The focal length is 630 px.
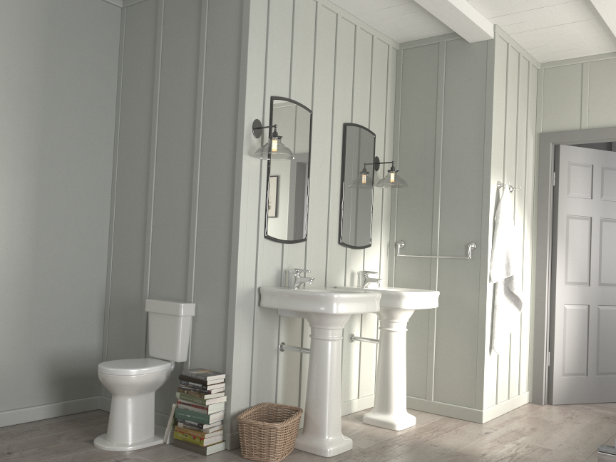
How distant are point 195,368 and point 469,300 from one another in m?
2.04

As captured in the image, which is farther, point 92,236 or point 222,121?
point 92,236

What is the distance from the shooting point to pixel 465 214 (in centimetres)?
462

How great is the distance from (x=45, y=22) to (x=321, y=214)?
2.11m

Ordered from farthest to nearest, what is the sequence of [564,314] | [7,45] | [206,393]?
[564,314], [7,45], [206,393]

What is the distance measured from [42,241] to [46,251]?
70 mm

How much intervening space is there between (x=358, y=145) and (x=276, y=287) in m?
1.34

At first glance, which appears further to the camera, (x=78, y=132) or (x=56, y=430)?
(x=78, y=132)

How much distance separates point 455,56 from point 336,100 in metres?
1.07

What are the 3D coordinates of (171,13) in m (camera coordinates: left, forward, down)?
(0.87, 3.95, -1.38)

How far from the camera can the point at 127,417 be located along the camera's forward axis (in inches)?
133

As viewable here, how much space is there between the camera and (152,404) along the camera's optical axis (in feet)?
11.6

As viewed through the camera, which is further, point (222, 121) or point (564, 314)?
point (564, 314)

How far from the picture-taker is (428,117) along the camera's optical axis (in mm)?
4828

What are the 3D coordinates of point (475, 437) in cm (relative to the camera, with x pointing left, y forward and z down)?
(-105, 408, 130)

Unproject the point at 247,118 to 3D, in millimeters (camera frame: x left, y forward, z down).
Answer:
(343, 3535, -632)

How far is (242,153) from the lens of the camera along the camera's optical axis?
3.52 metres

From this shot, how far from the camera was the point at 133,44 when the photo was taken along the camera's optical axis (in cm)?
415

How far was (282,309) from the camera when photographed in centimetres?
377

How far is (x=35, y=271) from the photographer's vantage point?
3723 mm

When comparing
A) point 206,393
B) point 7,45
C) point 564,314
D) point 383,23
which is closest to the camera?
point 206,393

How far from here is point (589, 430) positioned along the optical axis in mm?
4480

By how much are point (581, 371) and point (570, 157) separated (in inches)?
69.1
